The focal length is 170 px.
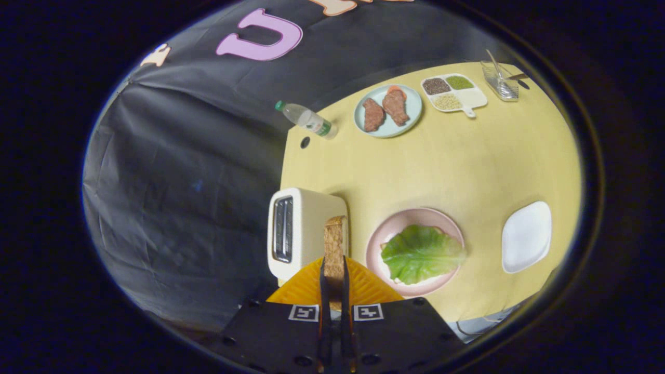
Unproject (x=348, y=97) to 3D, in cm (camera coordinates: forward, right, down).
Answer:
(54.4, 4.2, -41.2)

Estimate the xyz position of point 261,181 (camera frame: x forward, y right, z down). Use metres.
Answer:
(0.788, -0.378, -0.070)

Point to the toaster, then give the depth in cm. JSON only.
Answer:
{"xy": [298, 234], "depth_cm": 28.9}

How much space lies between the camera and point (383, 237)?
34.6 cm

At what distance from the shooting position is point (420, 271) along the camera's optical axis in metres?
0.273

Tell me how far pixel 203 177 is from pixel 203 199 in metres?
0.107

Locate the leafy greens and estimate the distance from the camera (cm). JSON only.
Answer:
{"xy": [422, 252], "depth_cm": 28.1}

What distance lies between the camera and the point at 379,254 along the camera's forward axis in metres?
0.344

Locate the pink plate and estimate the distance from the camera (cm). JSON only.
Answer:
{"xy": [410, 215], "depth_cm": 31.6}

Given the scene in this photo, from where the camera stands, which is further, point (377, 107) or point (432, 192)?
point (377, 107)

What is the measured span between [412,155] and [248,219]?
75.9 cm

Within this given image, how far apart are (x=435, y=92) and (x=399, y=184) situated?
311 millimetres

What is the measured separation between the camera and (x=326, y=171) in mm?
520

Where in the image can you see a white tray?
[527,236]

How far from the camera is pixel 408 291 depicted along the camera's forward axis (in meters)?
0.277

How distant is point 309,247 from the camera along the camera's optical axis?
0.981ft

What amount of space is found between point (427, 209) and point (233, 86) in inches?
34.02

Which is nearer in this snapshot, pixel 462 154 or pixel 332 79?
pixel 462 154

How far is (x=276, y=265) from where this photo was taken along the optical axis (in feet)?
1.055

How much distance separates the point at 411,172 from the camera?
13.91 inches
